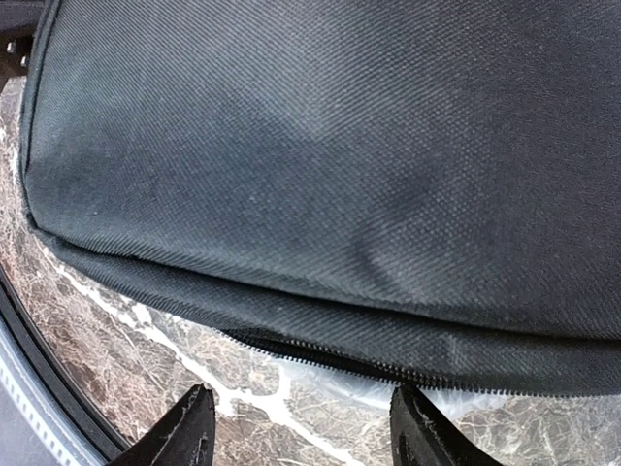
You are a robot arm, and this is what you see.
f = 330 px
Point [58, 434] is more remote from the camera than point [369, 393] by 2.3 inches.
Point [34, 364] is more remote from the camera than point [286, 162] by 5.3 inches.
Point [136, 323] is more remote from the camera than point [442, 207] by 4.3 inches.
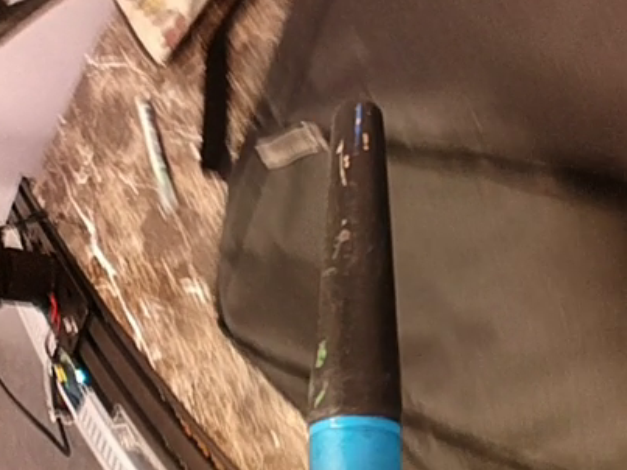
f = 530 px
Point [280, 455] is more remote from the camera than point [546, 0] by 6.4 inches.
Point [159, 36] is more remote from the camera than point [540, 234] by 12.4 inches.
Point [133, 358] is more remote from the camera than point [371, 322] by 14.1 inches.
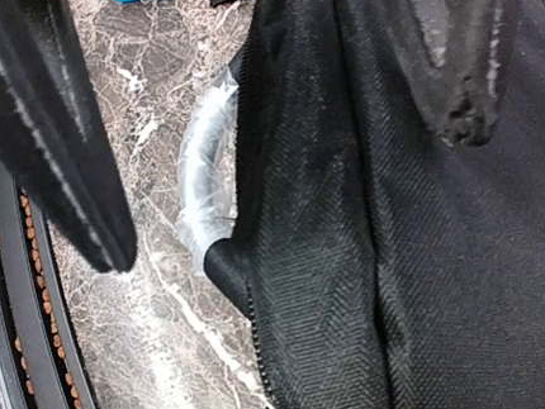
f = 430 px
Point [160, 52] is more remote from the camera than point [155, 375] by 3.0 inches.
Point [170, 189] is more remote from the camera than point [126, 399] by 1.6 inches.
